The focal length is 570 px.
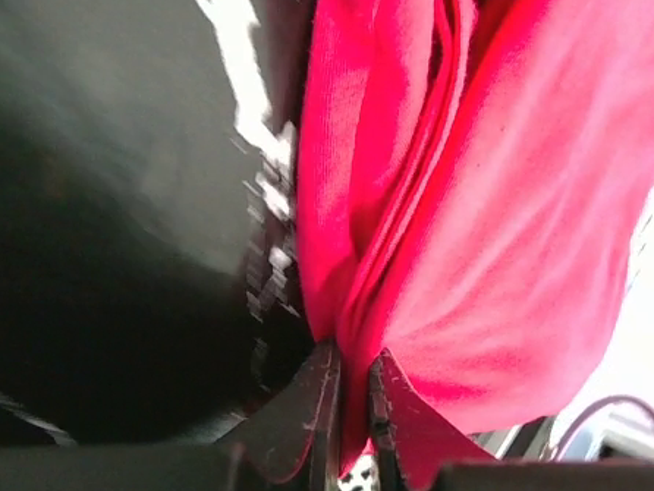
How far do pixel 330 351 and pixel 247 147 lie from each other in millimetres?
51

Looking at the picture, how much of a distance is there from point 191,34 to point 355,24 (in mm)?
35

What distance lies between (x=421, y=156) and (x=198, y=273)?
55mm

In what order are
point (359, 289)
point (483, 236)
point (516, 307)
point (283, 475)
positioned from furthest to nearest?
point (516, 307)
point (483, 236)
point (359, 289)
point (283, 475)

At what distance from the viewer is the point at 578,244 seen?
224mm

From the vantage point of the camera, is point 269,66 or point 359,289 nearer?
point 269,66

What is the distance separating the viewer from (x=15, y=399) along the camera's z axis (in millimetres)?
87

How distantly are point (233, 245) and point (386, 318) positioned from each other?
0.038 meters

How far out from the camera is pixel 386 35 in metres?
0.115

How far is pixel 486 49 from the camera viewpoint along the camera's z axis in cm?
13.7

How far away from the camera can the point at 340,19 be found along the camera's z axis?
0.112 m

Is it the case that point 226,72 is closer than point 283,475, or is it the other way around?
point 283,475

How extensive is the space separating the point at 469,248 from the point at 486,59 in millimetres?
48

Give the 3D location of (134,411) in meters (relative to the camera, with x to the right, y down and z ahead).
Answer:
(-0.035, 0.030, 0.105)

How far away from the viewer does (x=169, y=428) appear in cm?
11.2

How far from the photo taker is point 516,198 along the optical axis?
16.6 centimetres

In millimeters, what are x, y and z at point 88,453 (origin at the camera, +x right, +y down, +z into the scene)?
(-14, 13, 35)

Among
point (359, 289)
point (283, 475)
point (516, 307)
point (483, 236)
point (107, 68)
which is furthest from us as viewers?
point (516, 307)

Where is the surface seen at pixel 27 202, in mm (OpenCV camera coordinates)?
(-41, -6, 81)

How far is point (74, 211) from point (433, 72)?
81 millimetres

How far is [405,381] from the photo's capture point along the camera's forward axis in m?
0.111

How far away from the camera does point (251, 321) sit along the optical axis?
12.2cm

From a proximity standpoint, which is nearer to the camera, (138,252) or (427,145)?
(138,252)
